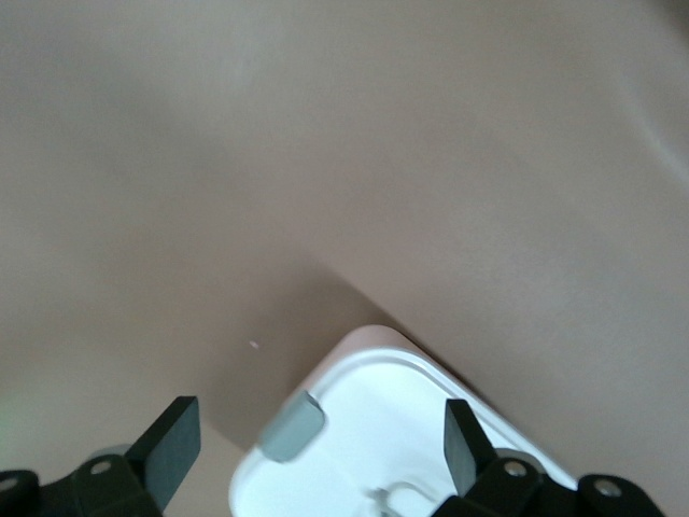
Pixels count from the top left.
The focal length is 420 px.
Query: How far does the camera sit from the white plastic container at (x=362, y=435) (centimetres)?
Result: around 35.0 cm
